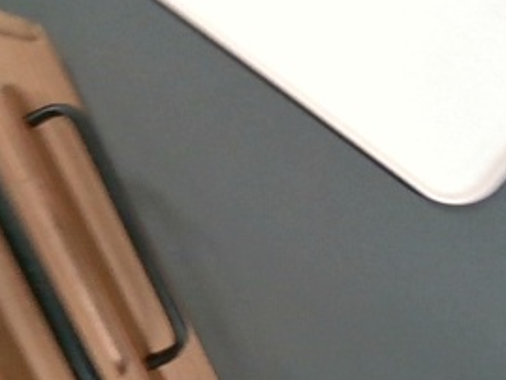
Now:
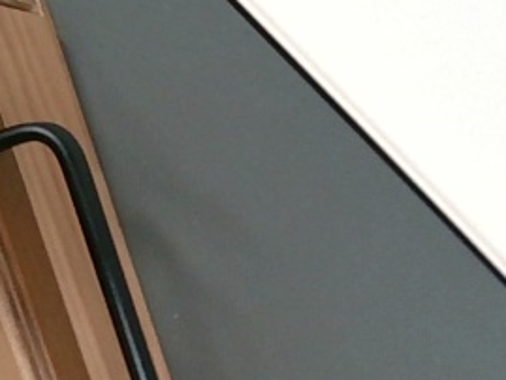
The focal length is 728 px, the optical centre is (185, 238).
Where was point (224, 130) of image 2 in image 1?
[185, 105]
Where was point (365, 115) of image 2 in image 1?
[281, 77]
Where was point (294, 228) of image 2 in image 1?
[246, 167]
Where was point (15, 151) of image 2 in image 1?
[45, 126]
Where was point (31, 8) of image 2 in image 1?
[39, 38]
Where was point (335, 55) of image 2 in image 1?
[253, 39]
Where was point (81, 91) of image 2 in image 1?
[80, 93]
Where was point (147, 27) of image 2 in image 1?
[120, 41]
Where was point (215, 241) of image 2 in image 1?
[191, 186]
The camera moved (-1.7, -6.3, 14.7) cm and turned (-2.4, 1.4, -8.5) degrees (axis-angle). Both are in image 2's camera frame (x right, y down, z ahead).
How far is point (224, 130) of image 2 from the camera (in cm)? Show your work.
Same point in image 1: (185, 105)
Lens distortion: small
Without the rotation = (185, 105) rotated by (2.4, -1.4, 8.5) degrees = (189, 73)
Parallax in y = 73 − 130 = -57 px
Pixels from centre = 73 − 238 = -165 px
Depth = (focal length × move down − pixels from centre × move ahead) / parallax = (728 × (-6.3) − (-165) × 14.7) / (-57) = (-4586.4 − (-2425.5)) / (-57) = -2160.9 / (-57) = 37.9 cm
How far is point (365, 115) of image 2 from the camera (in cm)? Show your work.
Same point in image 1: (281, 77)
Lens distortion: small
Without the rotation = (281, 77) rotated by (2.4, -1.4, 8.5) degrees = (289, 60)
Parallax in x = 289 − 365 = -76 px
Pixels from centre = 289 − 185 = 104 px
Depth = (focal length × move right − pixels from centre × move ahead) / parallax = (728 × (-1.7) − 104 × 14.7) / (-76) = (-1237.6 − 1528.8) / (-76) = -2766.4 / (-76) = 36.4 cm
